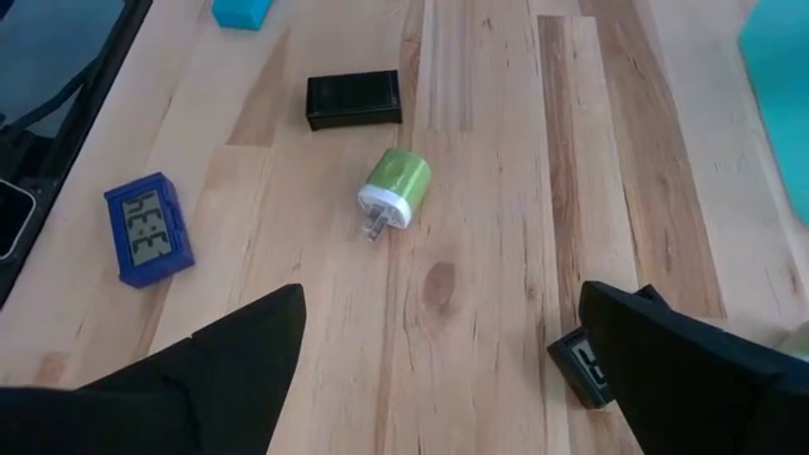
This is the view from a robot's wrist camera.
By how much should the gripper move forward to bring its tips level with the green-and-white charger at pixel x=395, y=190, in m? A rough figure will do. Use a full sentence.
Only counting the approach direction, the green-and-white charger at pixel x=395, y=190 is forward of the fingertip plane by 0.12m.
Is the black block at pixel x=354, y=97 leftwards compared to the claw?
Yes
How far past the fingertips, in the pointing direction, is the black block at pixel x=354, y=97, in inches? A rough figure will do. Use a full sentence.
Depth-wise, along the approach, the black block at pixel x=354, y=97 lies in front of the fingers by 7in.
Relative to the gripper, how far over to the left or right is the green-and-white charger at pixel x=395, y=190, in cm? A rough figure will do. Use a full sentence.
Compared with the fingertips, the green-and-white charger at pixel x=395, y=190 sits off to the side by 2cm to the left.
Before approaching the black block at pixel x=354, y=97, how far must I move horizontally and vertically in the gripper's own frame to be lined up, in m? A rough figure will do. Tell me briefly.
Move 0.05m to the left and 0.04m up.
